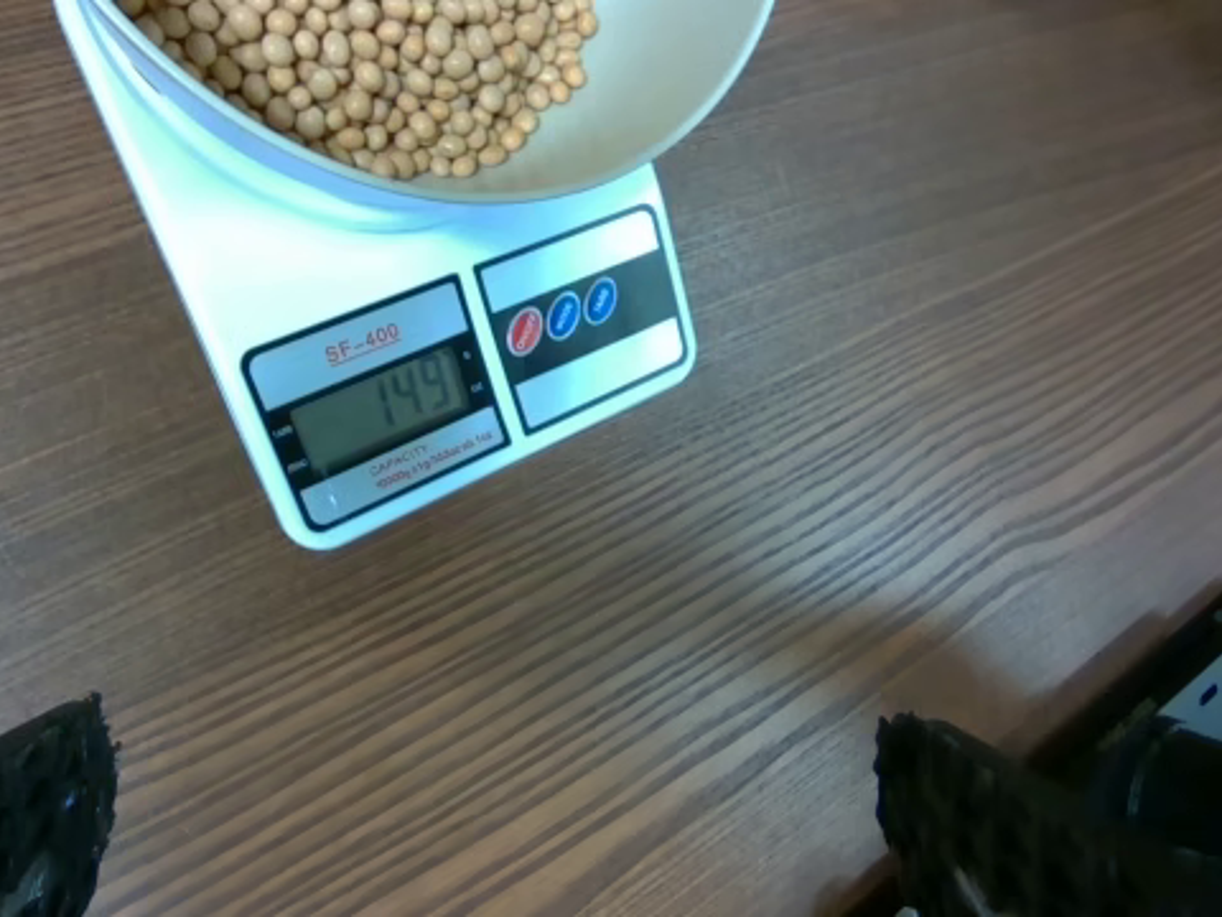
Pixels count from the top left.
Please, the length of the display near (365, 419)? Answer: 5.0 cm.
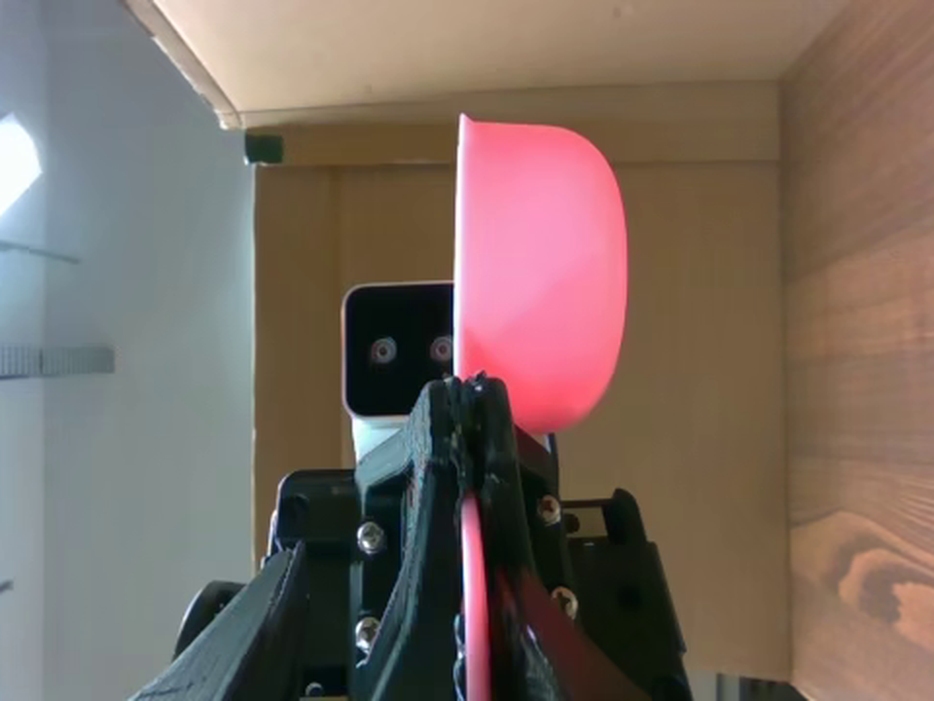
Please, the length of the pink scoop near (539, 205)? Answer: 6.6 cm.
